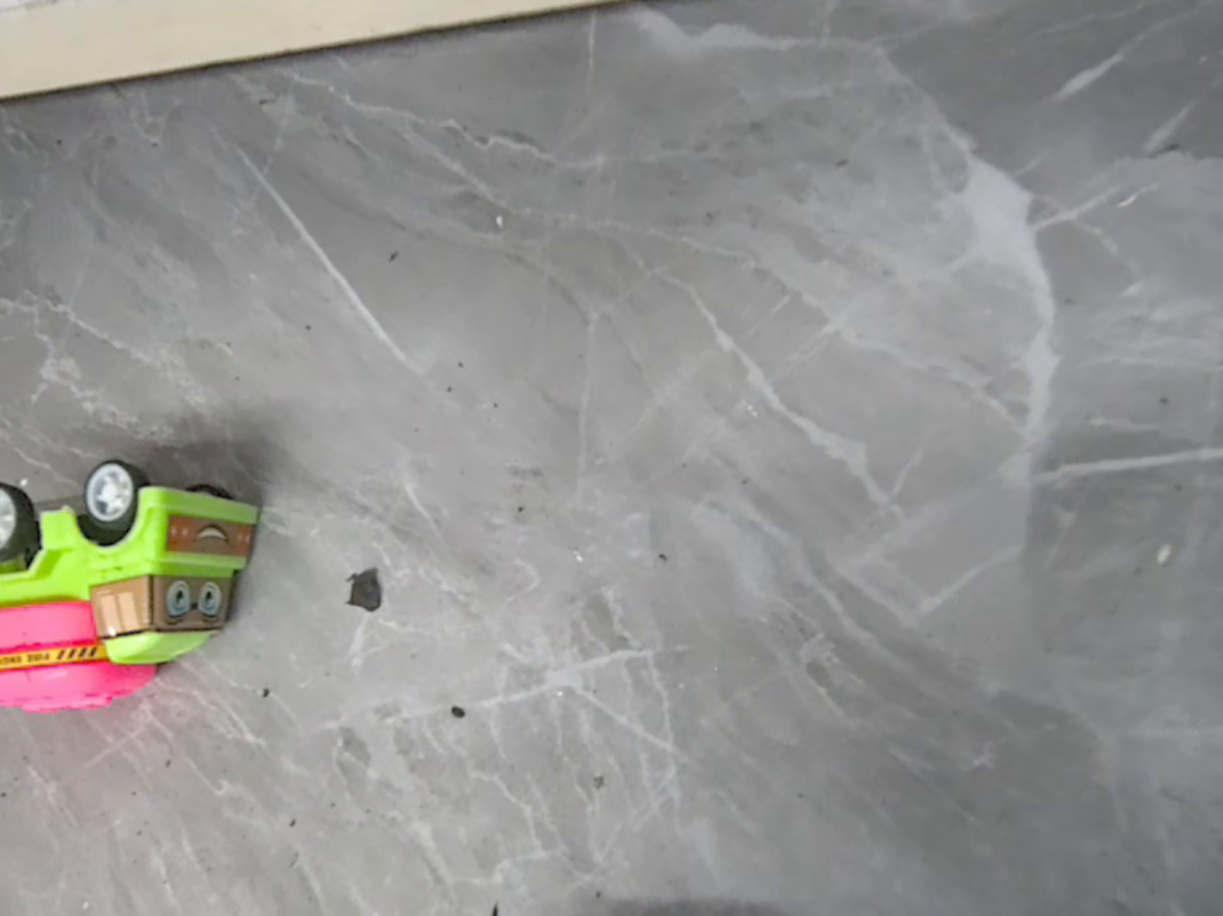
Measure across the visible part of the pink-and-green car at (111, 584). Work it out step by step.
Actual span: about 4.1 cm
Opposite edges: (104, 461), (119, 700)
Apparent span = sqrt((119 - 104)^2 + (700 - 461)^2) = 239 px
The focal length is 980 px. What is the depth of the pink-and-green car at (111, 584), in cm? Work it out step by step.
Distance from the camera = focal length * actual span / apparent span = 980 * 4.1 / 239 = 16.8 cm
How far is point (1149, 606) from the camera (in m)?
0.147
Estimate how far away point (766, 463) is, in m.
0.167
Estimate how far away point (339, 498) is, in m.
0.188
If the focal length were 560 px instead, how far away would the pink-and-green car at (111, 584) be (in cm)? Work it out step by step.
Distance from the camera = focal length * actual span / apparent span = 560 * 4.1 / 239 = 9.6 cm
